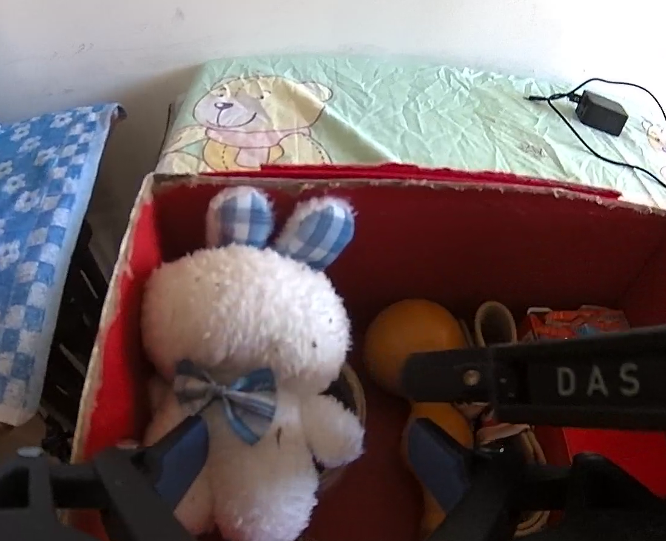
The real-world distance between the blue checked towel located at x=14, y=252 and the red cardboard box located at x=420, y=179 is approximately 36.1 centimetres.
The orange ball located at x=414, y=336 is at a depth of 23.2 centimetres.
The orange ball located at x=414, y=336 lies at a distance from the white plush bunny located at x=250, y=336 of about 10.8 centimetres.
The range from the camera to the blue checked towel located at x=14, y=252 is 34.1 centimetres.
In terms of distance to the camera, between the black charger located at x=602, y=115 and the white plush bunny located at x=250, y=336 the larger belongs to the black charger.
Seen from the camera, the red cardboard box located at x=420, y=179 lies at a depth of 19.9 centimetres.
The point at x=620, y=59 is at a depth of 55.2 centimetres.
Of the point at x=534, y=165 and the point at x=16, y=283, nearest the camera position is the point at x=16, y=283.
